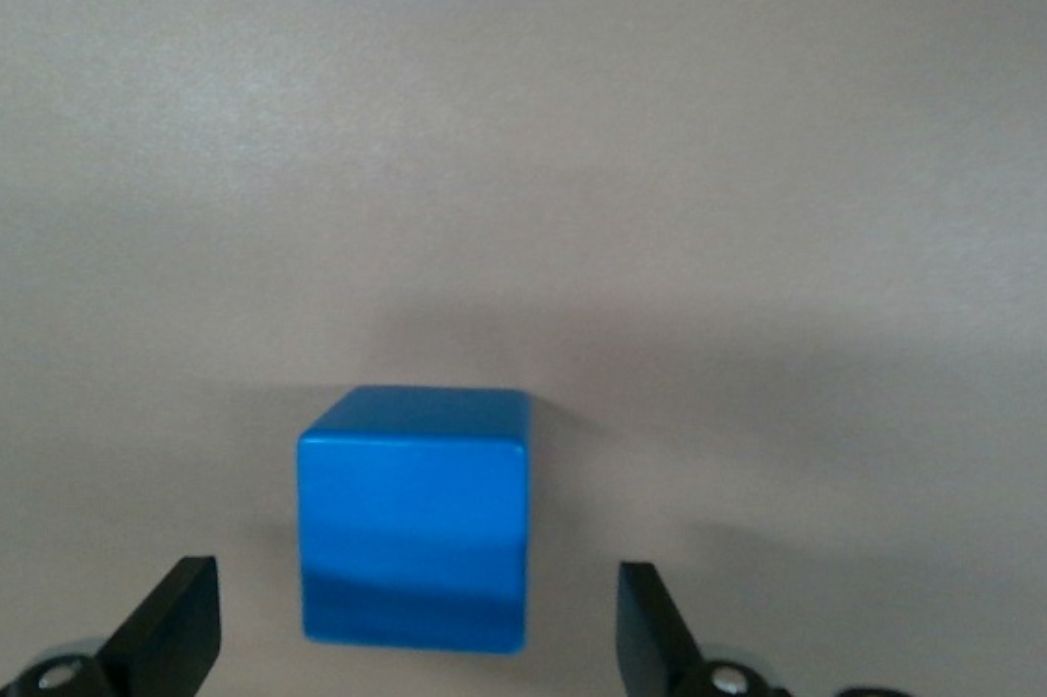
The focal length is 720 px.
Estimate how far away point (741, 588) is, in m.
0.20
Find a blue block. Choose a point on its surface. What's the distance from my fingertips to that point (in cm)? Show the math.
Where the fingertips would meet: pixel (425, 582), depth ≈ 16.4 cm
Blue block: pixel (417, 515), depth ≈ 14.8 cm
Ahead = object depth − fingertip depth = 14.8 − 16.4 = -1.6 cm
Right of the fingertips ≈ -0.1 cm
Down from the fingertips ≈ -2.0 cm
Distance = √(ahead² + right² + down²) = √((-1.6)² + (-0.1)² + (-2.0)²) = 2.6 cm
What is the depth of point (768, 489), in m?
0.19
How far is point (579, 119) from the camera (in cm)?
18.7
